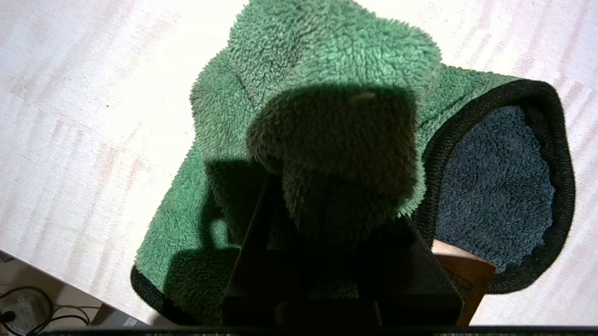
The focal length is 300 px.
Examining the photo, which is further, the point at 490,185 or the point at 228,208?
the point at 490,185

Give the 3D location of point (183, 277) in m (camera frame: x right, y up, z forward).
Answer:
(-0.050, -0.047, 0.128)

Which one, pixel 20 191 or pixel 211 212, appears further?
pixel 20 191

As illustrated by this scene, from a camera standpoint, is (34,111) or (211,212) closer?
(211,212)

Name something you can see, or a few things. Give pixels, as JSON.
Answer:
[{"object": "green fleece cloth", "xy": [327, 83]}]

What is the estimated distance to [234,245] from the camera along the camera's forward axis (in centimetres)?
12.9

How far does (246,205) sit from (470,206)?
0.377ft

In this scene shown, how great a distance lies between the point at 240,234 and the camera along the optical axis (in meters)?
0.12

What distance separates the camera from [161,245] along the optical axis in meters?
0.13

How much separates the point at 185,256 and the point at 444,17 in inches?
7.55

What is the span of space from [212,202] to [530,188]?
16.0cm

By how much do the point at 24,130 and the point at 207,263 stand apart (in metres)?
0.13

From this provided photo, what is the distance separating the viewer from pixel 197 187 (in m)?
0.13

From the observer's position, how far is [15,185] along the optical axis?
166 millimetres

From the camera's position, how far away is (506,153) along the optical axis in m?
0.15

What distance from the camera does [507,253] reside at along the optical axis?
6.18 inches

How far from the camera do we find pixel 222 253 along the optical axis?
12.9 centimetres

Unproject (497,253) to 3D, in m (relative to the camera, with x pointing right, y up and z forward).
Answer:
(0.104, -0.045, 0.157)
